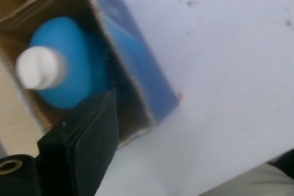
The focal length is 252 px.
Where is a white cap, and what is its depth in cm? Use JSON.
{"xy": [41, 66], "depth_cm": 18.2}
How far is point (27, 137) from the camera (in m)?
0.422
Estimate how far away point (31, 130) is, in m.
0.419
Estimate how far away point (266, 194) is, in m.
0.495
